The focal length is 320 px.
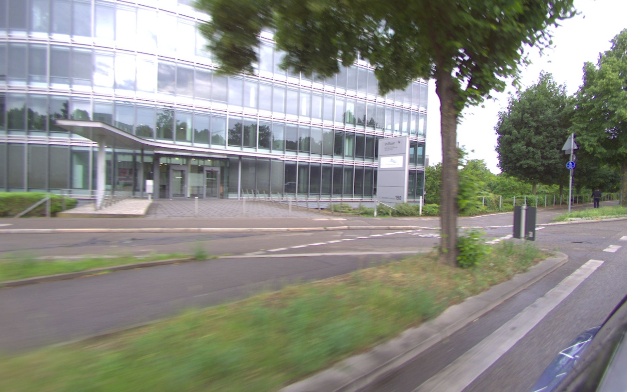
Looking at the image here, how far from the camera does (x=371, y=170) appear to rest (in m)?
37.5

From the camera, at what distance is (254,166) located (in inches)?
1176

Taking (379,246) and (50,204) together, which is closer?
(379,246)

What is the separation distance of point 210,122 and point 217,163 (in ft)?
14.7

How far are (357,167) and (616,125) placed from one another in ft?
70.0

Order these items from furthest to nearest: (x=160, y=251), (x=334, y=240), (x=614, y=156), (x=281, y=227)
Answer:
(x=614, y=156), (x=281, y=227), (x=334, y=240), (x=160, y=251)

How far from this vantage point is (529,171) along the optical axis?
1203 inches

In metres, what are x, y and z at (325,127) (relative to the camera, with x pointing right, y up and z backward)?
(1.63, 6.44, -33.72)

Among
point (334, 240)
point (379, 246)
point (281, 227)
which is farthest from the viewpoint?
point (281, 227)

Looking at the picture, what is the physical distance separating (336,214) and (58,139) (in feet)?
71.4

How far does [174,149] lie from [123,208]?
437 inches

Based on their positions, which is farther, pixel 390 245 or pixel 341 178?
pixel 341 178

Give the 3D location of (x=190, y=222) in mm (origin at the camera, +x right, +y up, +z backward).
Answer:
(-4858, -1197, -13255)

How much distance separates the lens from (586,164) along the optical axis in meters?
34.0

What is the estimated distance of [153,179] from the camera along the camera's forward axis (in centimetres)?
2462

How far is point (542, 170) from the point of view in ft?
96.5

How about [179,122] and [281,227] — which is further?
[179,122]

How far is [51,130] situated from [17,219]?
45.0 feet

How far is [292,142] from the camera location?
35925mm

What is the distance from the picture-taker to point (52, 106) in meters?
23.8

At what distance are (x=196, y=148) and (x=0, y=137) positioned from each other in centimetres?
1438

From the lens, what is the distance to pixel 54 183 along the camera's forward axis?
78.9 ft

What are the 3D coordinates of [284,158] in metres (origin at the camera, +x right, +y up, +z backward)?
(-2.43, 3.14, -31.27)
